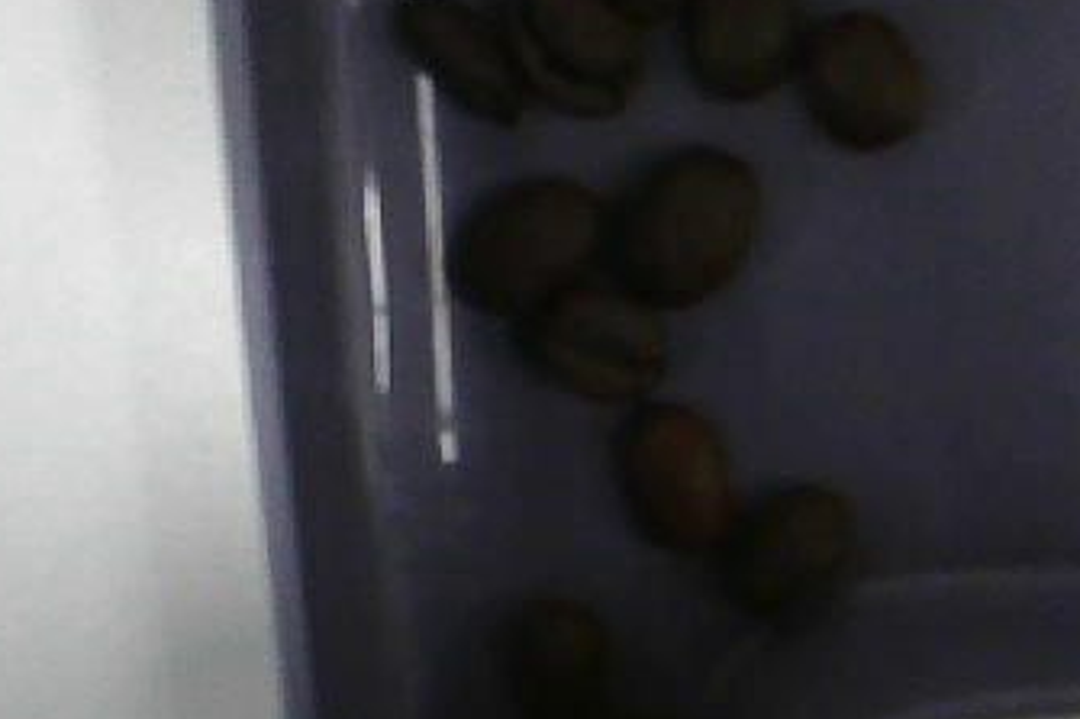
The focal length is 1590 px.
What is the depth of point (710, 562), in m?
0.116
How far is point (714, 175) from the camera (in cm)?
10.7
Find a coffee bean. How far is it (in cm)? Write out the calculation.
Location: (685, 227)
Endpoints: (641, 299), (734, 159)
Apparent size = √((734 − 641)² + (299 − 159)²) = 168 px
Physical size ≈ 1.1 cm
Depth = focal length × physical size ÷ apparent size = 1590 × 1.1 ÷ 168 = 10.4 cm
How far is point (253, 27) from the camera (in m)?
0.108
